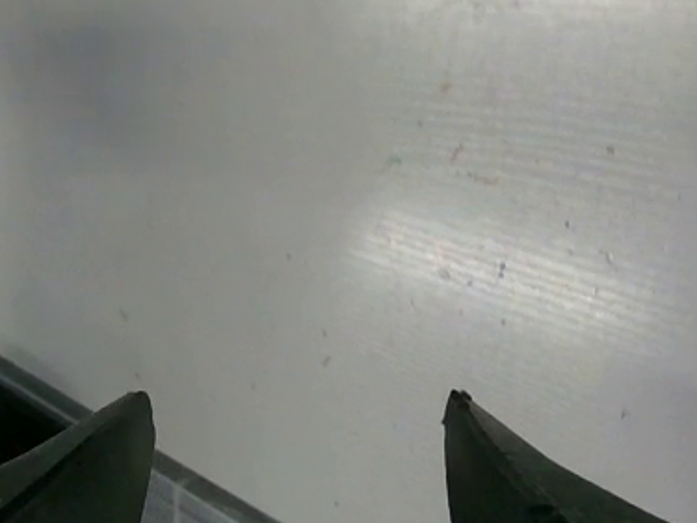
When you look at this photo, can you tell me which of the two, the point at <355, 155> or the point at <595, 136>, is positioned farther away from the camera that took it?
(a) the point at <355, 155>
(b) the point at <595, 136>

(a)

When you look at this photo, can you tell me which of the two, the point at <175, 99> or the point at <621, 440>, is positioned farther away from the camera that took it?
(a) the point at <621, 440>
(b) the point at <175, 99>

(b)

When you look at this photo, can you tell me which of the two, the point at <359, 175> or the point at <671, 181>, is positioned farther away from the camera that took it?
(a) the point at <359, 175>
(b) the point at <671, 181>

(a)

